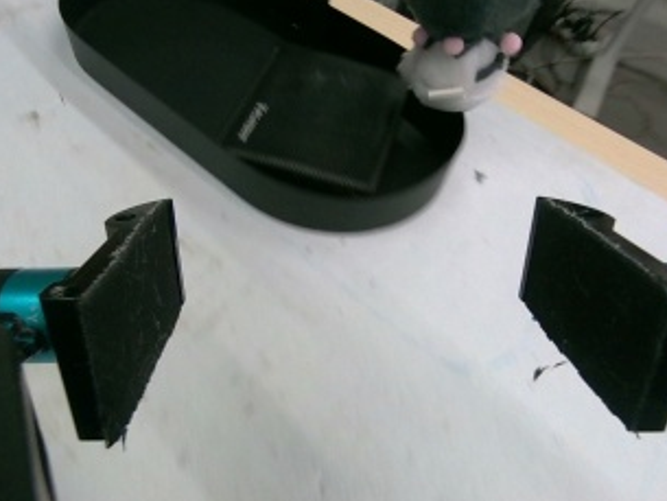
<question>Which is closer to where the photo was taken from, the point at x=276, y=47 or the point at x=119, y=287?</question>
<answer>The point at x=119, y=287</answer>
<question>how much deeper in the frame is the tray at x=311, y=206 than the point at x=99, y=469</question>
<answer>Approximately 6.7cm</answer>
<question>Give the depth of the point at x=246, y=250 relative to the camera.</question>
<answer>Approximately 24.5cm</answer>
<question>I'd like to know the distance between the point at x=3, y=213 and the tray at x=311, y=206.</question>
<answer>Approximately 15.9cm</answer>
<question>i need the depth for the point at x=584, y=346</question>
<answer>Approximately 9.2cm</answer>
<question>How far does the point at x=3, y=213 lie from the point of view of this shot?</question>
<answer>Approximately 23.7cm</answer>
